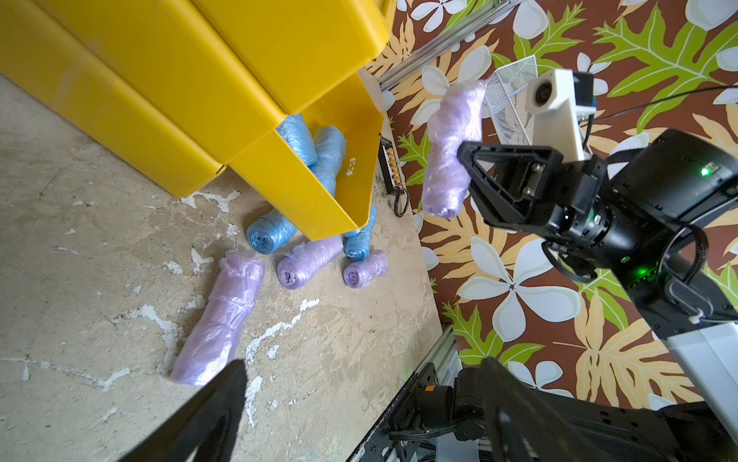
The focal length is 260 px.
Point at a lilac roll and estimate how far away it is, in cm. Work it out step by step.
Pixel: (211, 345)
Edge pixels: (203, 313), (241, 330)
Apparent span = sqrt((241 - 203)^2 + (330 - 313)^2) = 42 px
Actual span ≈ 3.3 cm
Depth = focal length * actual span / apparent span = 260 * 3.3 / 42 = 20.4 cm
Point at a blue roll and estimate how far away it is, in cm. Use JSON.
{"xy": [357, 244], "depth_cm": 41.2}
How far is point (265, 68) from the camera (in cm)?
13.9
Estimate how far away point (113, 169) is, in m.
0.205
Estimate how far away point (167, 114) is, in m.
0.169
